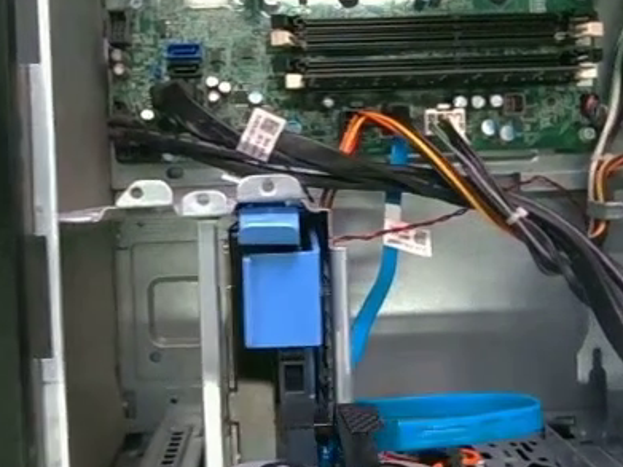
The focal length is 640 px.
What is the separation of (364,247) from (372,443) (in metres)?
0.203

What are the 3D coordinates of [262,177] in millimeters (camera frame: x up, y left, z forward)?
(15, 14, 173)

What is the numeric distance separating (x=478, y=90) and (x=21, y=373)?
0.799 feet

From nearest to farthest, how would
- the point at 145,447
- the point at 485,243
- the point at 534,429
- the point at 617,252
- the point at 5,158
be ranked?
the point at 5,158
the point at 534,429
the point at 617,252
the point at 145,447
the point at 485,243

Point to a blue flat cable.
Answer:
(442, 419)

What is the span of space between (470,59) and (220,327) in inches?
7.67

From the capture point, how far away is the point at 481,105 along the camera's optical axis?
308 millimetres

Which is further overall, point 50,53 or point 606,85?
point 606,85

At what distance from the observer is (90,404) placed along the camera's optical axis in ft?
0.837

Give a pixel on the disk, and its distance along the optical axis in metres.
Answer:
[274, 297], 0.177 metres

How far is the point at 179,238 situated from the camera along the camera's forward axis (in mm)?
325

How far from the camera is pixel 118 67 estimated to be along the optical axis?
0.965 feet

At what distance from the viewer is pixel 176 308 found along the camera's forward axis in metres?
0.329

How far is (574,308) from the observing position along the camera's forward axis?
347 millimetres

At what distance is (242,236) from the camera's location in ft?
0.560

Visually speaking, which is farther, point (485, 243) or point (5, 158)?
point (485, 243)

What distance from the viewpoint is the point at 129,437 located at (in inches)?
12.89

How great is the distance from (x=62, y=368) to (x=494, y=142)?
236 mm

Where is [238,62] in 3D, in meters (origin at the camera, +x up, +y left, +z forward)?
(0.085, 0.036, 0.308)
